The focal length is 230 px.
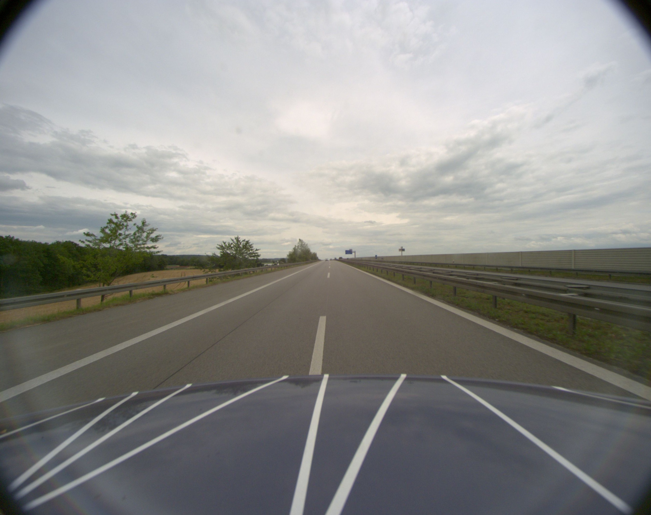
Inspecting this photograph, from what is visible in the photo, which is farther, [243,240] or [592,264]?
[243,240]

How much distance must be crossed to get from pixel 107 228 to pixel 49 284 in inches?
3925

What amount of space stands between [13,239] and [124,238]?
8655cm

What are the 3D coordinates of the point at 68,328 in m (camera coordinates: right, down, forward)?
(-7.14, 1.88, 6.31)

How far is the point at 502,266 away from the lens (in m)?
24.3

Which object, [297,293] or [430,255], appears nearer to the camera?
[297,293]

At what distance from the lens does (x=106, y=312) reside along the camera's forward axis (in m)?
8.12

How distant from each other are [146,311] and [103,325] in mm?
1525

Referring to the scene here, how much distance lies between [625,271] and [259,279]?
2523 cm

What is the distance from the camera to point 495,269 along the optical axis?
26.5m

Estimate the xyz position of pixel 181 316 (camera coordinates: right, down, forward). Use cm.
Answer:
(-454, 177, 716)

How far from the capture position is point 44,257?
69255 millimetres

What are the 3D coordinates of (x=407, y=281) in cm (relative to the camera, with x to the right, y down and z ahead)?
(487, 129, 1379)

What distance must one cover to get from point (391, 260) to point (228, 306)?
61348 millimetres

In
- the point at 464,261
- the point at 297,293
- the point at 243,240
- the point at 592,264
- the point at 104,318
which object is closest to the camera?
the point at 104,318

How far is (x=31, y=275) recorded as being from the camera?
216 ft

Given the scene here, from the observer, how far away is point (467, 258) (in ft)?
109

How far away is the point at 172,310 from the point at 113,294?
2.91m

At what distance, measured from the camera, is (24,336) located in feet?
18.7

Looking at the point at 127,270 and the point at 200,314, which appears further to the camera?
the point at 127,270

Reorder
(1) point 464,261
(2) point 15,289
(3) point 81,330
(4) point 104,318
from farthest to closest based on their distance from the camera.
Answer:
(2) point 15,289 > (1) point 464,261 > (4) point 104,318 > (3) point 81,330

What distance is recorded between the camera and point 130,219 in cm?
1409

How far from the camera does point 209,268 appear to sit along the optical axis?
2891 centimetres
